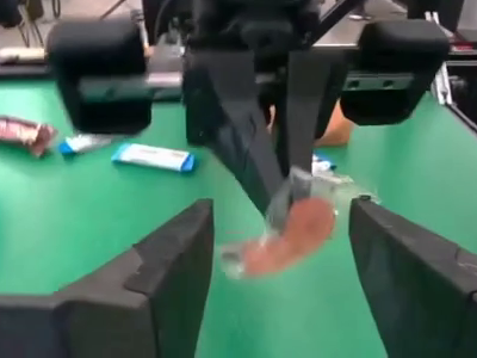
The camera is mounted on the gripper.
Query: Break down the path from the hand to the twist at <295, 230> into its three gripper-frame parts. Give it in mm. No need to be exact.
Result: right by 7 mm, down by 19 mm, forward by 22 mm
